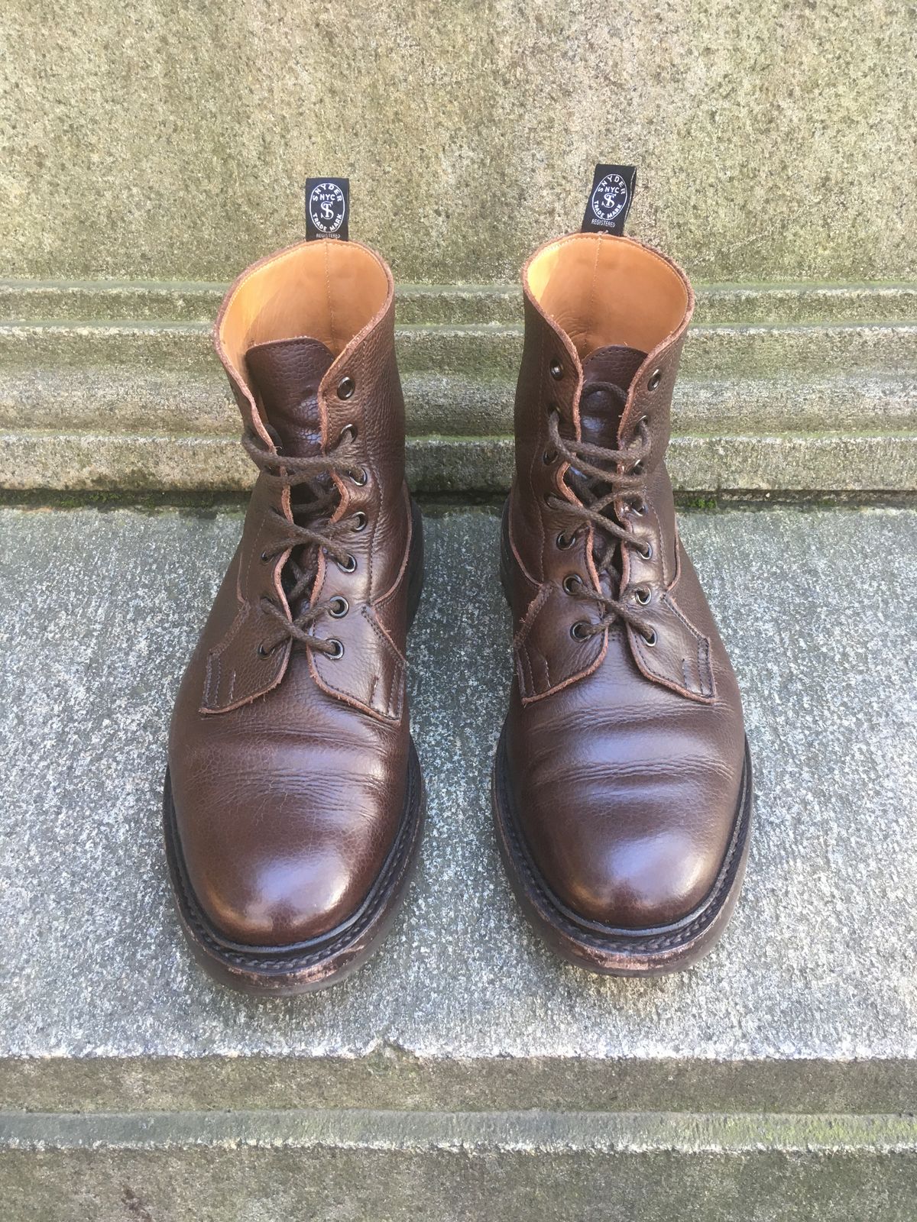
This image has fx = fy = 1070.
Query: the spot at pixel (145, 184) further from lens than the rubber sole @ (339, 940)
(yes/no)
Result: Yes.
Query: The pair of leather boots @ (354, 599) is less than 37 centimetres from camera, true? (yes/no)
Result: No.
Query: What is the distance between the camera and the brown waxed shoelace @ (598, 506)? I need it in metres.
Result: Around 0.522 metres.
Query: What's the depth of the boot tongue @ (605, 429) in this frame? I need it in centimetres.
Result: Around 53.2 centimetres.
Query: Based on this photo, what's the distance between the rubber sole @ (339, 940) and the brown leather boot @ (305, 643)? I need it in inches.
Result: Around 5.3 inches.
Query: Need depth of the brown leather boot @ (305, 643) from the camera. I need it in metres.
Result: Around 0.501 metres.
